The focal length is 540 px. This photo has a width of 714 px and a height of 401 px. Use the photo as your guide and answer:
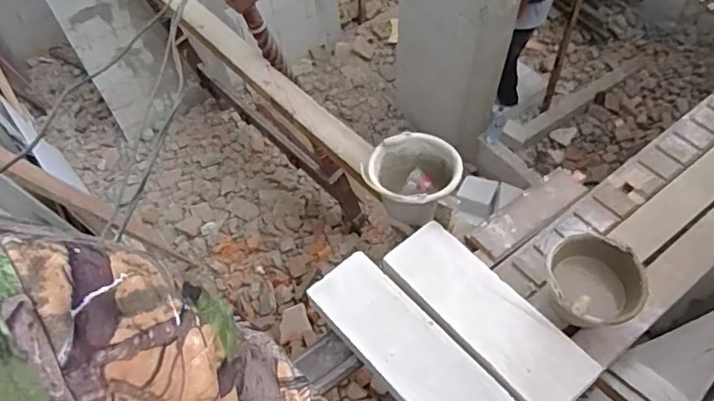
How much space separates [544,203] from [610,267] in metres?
0.385

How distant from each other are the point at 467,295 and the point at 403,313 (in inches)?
7.13

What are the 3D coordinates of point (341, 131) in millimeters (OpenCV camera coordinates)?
(-62, -271, 2164)

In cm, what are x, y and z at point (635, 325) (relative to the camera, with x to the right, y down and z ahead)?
(77.0, 34.8, 148.0)

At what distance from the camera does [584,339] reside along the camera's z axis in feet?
5.001

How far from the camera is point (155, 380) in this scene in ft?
0.704

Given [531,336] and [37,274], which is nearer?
[37,274]

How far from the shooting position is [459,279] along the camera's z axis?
150.7cm

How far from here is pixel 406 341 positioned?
1440 mm

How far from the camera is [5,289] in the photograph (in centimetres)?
16.9

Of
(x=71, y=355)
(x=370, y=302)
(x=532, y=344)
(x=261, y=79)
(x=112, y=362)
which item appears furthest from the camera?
(x=261, y=79)

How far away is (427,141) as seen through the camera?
1.786 m

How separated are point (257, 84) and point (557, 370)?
1584 mm

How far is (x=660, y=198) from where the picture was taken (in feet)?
5.619

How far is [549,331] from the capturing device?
1399 mm

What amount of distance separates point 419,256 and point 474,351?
321 mm

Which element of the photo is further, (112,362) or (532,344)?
(532,344)

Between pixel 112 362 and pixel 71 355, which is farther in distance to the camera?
pixel 112 362

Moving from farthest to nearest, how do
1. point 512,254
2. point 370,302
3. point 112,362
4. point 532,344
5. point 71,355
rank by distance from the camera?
point 512,254 > point 370,302 > point 532,344 > point 112,362 > point 71,355

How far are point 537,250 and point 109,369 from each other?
62.92 inches

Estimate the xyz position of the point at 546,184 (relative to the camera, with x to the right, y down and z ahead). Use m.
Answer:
(0.630, -0.051, 1.807)

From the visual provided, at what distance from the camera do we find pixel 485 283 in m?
1.488

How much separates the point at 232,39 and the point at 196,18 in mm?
183
